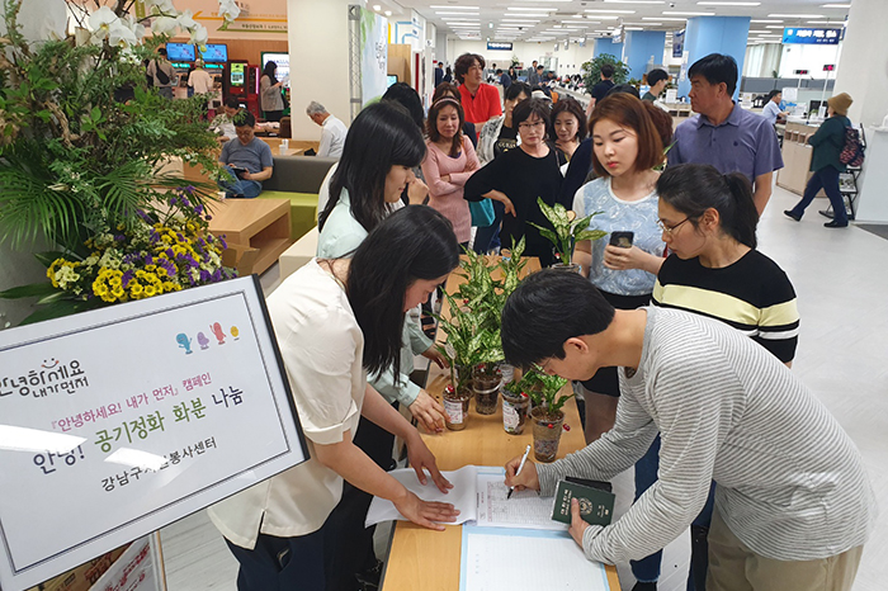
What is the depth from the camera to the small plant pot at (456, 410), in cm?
189.0
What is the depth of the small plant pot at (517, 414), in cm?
186.4
